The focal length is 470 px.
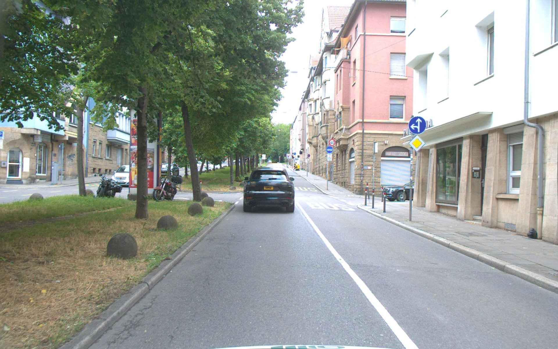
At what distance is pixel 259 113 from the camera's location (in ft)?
71.1

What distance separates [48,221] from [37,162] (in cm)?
2842

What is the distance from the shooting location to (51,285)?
560 cm

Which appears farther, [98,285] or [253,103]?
[253,103]

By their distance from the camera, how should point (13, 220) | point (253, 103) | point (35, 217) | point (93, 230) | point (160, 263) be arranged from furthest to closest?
1. point (253, 103)
2. point (35, 217)
3. point (13, 220)
4. point (93, 230)
5. point (160, 263)

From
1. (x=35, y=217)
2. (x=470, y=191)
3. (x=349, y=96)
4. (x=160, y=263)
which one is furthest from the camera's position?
(x=349, y=96)

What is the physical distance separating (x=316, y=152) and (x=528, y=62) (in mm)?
60220

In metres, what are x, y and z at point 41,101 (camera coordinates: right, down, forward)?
(-7.37, -2.05, 14.30)

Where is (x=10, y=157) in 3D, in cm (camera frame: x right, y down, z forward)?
(-2025, -101, 3475)

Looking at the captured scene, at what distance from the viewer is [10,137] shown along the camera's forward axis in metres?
34.1

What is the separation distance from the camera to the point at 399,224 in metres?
15.5

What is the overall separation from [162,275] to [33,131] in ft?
106

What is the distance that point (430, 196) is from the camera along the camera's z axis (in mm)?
19477

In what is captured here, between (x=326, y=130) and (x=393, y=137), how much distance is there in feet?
65.7

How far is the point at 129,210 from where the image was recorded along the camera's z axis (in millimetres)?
14557

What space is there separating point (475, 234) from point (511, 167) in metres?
3.06

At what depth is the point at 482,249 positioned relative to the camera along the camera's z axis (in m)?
9.88

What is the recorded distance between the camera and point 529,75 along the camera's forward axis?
1191 cm

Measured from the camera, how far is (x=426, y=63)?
66.5 ft

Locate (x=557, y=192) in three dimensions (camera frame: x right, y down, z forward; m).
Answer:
(6.33, 0.45, 10.86)

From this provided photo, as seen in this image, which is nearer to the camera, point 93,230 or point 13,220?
point 93,230

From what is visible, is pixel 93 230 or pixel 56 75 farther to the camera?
pixel 56 75

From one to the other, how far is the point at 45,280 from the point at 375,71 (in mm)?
33863
